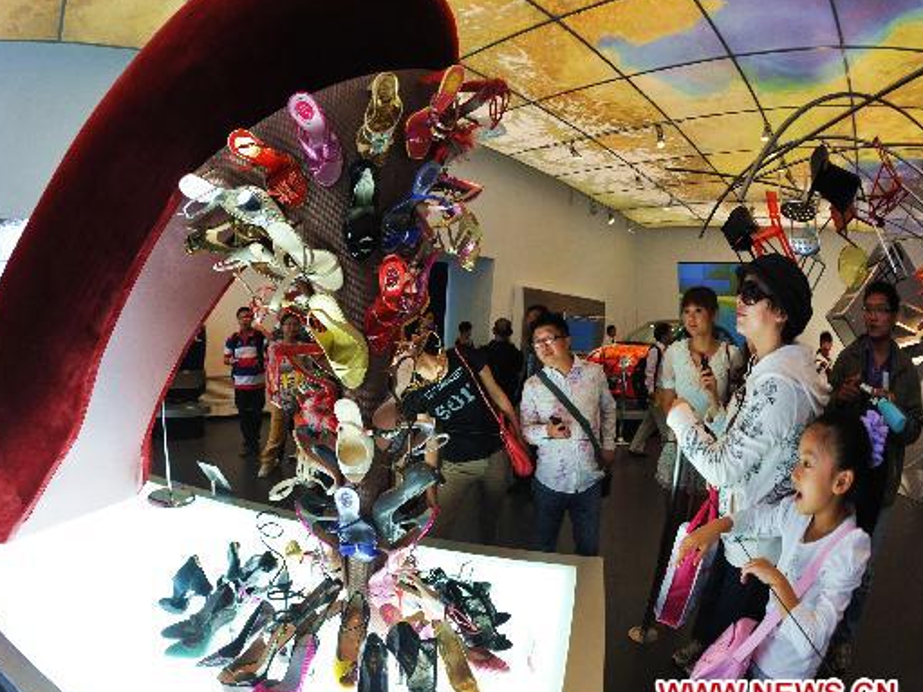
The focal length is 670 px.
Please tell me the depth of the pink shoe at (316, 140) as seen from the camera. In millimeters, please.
The depth is 1523 mm.
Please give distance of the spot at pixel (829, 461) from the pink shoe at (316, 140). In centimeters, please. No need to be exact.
That's roughly 195 cm.
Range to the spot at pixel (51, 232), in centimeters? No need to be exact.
It's about 156 cm away.
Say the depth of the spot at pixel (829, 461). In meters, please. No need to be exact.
About 2.24 m from the camera.
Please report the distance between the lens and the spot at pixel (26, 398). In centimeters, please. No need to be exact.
The depth is 158 cm.
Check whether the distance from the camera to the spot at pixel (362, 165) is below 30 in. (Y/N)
N.
